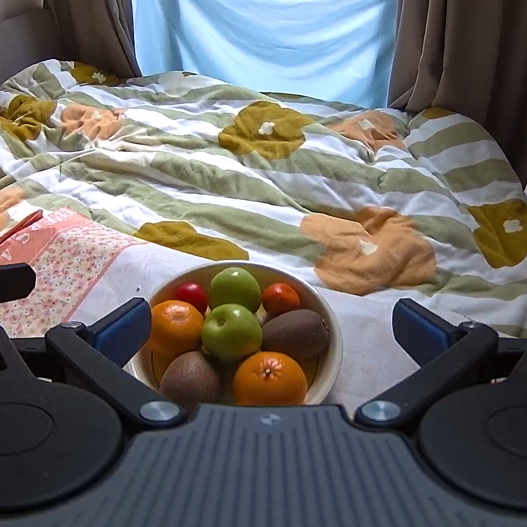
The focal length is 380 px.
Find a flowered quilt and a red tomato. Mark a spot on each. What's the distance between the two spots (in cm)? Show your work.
Flowered quilt: at (388, 205), depth ≈ 81.9 cm
Red tomato: at (191, 292), depth ≈ 37.6 cm
Gap across the image ≈ 36.1 cm
Depth gap = 81.9 − 37.6 = 44.3 cm
Straight-line distance = √(gap across the image² + depth gap²) = √(36.1² + 44.3²) = 57.1 cm
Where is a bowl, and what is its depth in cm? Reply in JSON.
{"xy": [146, 365], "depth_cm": 31.9}
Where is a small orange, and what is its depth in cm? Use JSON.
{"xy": [270, 377], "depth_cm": 27.9}
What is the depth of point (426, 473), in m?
0.041
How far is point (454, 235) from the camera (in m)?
0.725
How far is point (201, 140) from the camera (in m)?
1.034
